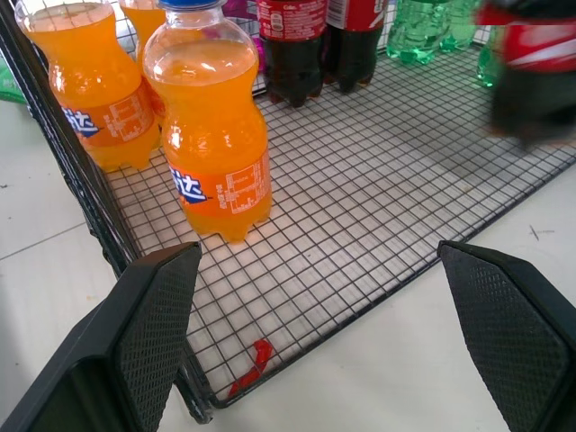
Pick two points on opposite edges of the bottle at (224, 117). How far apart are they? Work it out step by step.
Actual size ~ 5.3 cm
Edges: (164, 124), (260, 114)
Apparent size = sqrt((260 - 164)**2 + (124 - 114)**2) = 97 px
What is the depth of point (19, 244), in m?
0.250
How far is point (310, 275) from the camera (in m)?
0.229
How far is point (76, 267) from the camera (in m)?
0.236
